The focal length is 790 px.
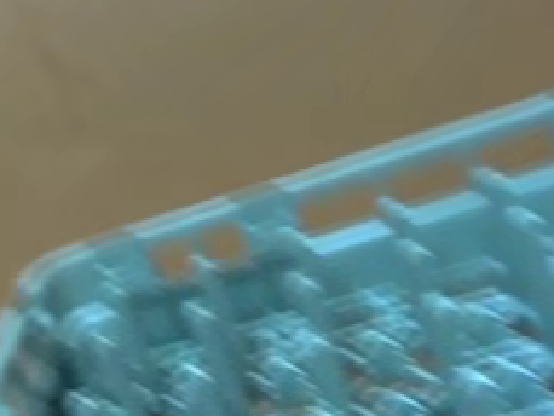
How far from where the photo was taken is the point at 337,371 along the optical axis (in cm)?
44.1

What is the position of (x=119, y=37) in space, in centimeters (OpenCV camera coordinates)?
(-11.7, -12.6, 57.3)

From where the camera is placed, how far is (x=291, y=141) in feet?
2.00

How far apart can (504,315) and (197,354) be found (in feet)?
0.60

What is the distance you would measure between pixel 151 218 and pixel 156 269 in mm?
146

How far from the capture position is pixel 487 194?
47.3cm

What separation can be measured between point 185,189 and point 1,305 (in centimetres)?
19.5

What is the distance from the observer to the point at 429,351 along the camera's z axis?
0.44m

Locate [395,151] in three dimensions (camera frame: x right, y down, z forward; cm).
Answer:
(6.6, -3.2, 46.7)

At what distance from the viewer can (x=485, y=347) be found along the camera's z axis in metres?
0.45

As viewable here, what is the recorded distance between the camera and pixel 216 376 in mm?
479

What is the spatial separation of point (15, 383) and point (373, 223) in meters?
0.23

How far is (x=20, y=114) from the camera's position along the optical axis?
1.941 feet

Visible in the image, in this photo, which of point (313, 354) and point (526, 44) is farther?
point (526, 44)

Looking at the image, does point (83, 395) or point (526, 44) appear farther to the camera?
point (526, 44)

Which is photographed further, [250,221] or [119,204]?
[119,204]

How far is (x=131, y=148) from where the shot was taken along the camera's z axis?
606 mm

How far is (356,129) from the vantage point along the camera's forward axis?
1.997ft

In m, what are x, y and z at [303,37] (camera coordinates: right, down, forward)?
(0.017, -0.123, 0.580)

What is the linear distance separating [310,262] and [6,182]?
0.899 ft

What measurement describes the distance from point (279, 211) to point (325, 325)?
0.07 m
